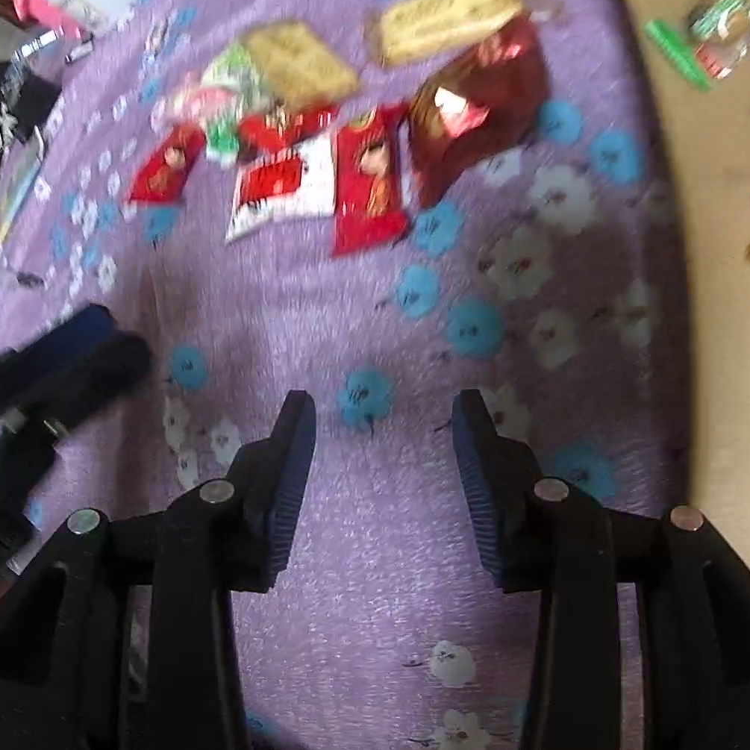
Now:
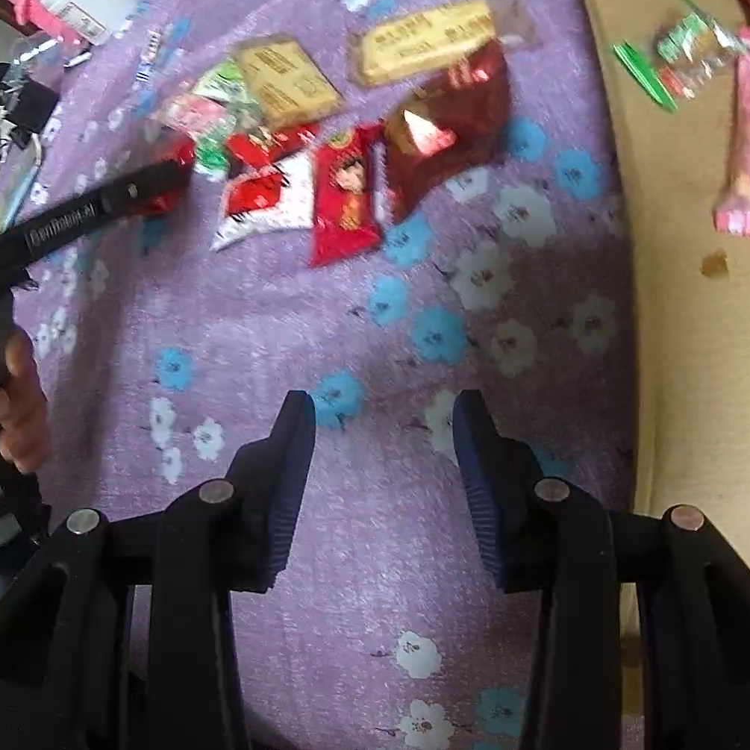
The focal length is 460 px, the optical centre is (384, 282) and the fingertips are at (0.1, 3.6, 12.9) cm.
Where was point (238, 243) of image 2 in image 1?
[253, 233]
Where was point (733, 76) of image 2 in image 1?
out of view
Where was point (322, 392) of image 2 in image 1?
[348, 390]
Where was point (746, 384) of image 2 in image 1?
out of view
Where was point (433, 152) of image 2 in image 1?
[463, 133]
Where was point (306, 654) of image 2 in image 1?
[334, 665]
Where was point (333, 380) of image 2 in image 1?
[361, 377]
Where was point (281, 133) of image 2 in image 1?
[298, 116]
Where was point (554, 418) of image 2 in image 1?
[596, 414]
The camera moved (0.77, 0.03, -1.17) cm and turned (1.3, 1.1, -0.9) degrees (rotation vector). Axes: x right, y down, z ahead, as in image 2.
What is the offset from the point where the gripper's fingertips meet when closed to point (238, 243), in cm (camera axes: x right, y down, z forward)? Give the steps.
Match in image 1: (253, 233)
Lens distortion: small
With the camera's turn undone = (253, 233) rotated by (-1.3, -1.1, 0.9) degrees = (244, 241)
Shift in x = 244 - 238 = 6 px, too small to triangulate
Depth by eye ≈ 22.0 cm
Right of the camera ≈ -7.3 cm
Down from the camera ≈ -1.9 cm
From the fingertips = (right, down, depth) - fingertips = (-7.3, -1.9, 22.0) - (0.1, 3.6, 12.9) = (-7.4, -5.5, 9.1) cm
Between the fingers? no
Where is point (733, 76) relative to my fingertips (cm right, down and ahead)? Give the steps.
Match in image 1: out of view, so can't triangulate
Depth by eye ≈ 13.4 cm
Right of the camera ≈ 14.4 cm
Down from the camera ≈ -8.5 cm
From the fingertips = (right, down, depth) - fingertips = (14.4, -8.5, 13.4) - (0.1, 3.6, 12.9) = (14.3, -12.1, 0.5) cm
Between the fingers? no
